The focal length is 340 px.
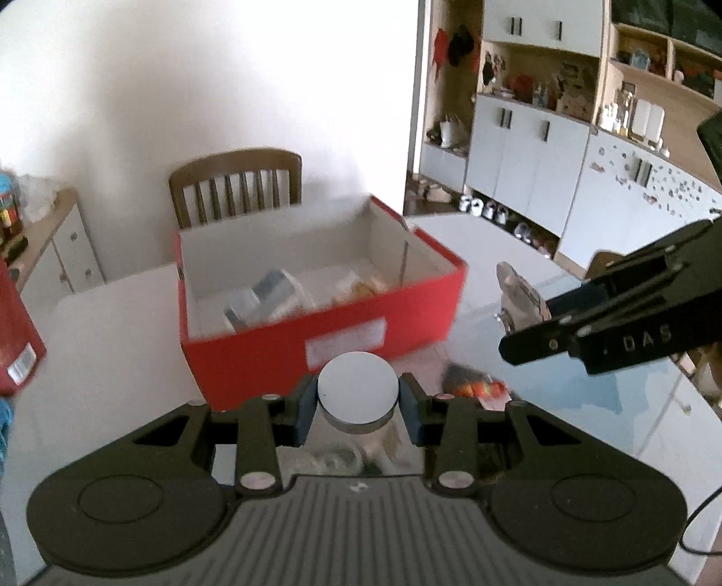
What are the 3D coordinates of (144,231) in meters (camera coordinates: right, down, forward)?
(-0.752, -0.246, 1.009)

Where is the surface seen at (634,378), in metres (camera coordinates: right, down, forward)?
(0.388, 0.110, 0.344)

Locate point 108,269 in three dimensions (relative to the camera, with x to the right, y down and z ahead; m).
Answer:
(-0.924, -0.114, 1.003)

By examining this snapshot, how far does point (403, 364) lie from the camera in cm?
37.2

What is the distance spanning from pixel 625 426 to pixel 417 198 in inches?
108.17

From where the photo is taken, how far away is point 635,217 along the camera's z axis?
1.42 meters

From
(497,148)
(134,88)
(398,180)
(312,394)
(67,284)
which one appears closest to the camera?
(312,394)

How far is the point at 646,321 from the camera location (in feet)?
0.29

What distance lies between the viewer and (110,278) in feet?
3.36

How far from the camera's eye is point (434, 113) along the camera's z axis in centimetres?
280.6

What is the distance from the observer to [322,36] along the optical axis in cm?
89.3

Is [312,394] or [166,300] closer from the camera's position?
[312,394]

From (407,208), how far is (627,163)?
1.77 meters

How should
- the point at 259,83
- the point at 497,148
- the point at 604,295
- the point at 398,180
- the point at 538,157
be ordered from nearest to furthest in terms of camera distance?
the point at 604,295 → the point at 259,83 → the point at 398,180 → the point at 538,157 → the point at 497,148

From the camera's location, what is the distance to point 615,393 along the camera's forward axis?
0.33 metres

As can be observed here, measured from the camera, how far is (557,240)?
204.5 centimetres

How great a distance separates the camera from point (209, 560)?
37mm

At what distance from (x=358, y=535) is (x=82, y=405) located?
0.41 m

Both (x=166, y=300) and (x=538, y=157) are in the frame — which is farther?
(x=538, y=157)

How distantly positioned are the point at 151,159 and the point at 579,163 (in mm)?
2236

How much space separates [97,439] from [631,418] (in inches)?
24.34

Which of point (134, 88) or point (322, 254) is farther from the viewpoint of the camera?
point (134, 88)

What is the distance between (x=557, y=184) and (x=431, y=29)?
1.85m
